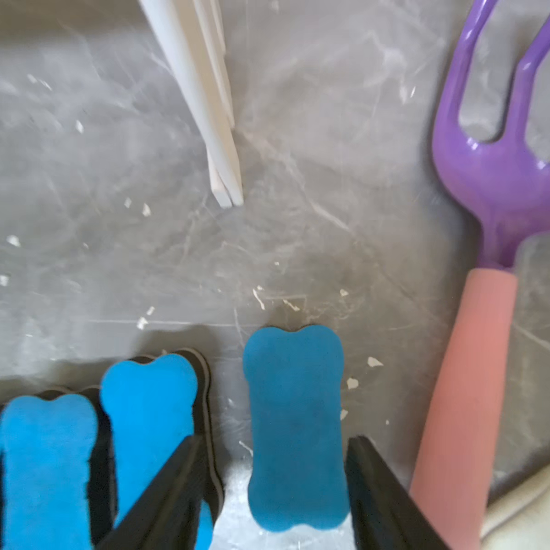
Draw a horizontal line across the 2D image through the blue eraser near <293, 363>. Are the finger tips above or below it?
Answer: The finger tips appear below the blue eraser near <293, 363> in the 2D image.
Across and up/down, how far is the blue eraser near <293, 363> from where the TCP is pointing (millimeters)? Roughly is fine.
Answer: The gripper is lined up with the blue eraser near <293, 363> once it moves 8 mm right and 9 mm up.
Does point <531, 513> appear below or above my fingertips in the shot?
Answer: Point <531, 513> appears below the fingertips in the shot.
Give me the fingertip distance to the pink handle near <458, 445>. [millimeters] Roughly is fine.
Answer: The gap between the jaw tips and the pink handle is about 74 mm.
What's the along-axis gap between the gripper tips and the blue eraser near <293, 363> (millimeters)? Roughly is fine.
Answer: The along-axis distance from the fingertips to the blue eraser near <293, 363> works out to 28 mm.
